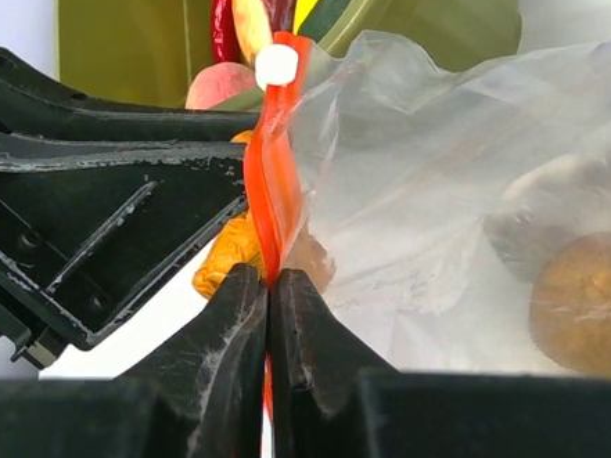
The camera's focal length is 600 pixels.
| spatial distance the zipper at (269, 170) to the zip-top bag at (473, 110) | 20.0 centimeters |
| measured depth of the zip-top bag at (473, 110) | 31.3 centimeters |
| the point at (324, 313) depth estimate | 10.9 centimeters |
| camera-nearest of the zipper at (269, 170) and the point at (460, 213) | the zipper at (269, 170) |
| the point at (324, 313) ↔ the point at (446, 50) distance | 22.0 centimeters |
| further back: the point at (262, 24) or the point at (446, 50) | the point at (262, 24) |
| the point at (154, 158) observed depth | 17.2 centimeters |
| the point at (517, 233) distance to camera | 31.4 centimeters |
